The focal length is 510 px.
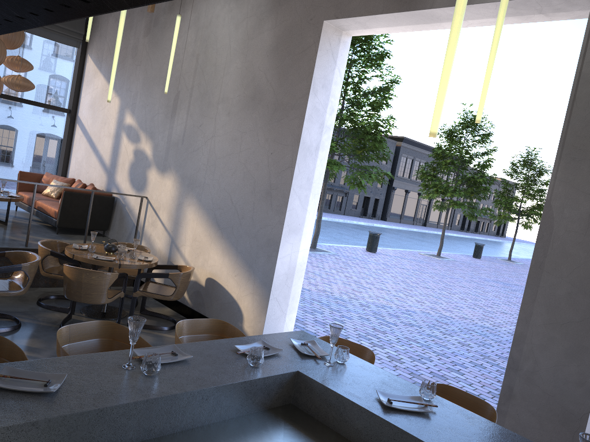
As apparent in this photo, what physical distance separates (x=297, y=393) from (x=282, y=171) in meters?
3.44

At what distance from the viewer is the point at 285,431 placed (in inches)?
93.4

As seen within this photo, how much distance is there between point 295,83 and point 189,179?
7.16ft

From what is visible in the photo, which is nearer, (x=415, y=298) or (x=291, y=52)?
(x=291, y=52)

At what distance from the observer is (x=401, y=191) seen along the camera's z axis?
48.7 metres

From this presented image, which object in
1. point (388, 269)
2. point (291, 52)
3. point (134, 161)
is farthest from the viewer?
point (388, 269)

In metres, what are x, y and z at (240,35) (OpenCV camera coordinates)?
(-0.69, -2.36, 6.49)

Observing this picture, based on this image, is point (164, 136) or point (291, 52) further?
point (164, 136)

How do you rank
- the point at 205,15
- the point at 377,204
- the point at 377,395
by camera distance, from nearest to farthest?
1. the point at 377,395
2. the point at 205,15
3. the point at 377,204

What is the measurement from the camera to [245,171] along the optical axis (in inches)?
245

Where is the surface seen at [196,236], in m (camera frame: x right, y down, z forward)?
(-1.31, 0.21, 6.81)

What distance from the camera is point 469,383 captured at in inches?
258

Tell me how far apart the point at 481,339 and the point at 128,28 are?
8151mm

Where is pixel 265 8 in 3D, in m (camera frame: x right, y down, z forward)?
(-0.36, -2.58, 6.20)

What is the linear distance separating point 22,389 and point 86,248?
4.54m

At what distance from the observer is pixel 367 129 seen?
1456 centimetres

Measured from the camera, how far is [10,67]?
26.5 ft

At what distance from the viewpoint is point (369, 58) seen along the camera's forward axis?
14.9 metres

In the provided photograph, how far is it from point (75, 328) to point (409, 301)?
9.18 meters

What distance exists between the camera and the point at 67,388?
79.0 inches

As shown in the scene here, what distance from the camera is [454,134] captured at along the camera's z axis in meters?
23.0

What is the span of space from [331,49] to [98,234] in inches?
205

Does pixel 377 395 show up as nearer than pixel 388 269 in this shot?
Yes
